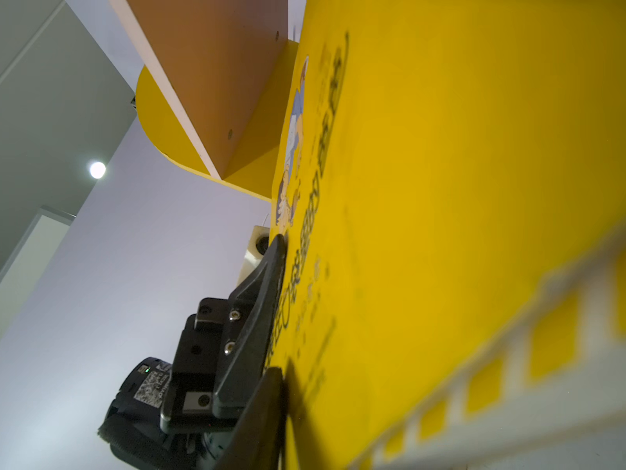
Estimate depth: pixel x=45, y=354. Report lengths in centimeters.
Looking through the camera, pixel x=45, y=354 is about 63.8 centimetres away.
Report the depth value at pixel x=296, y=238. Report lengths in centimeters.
Pixel x=296, y=238 lies at roughly 11.2 centimetres from the camera.
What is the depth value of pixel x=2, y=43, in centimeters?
The distance from the camera to pixel x=2, y=43 is 122.5 centimetres.
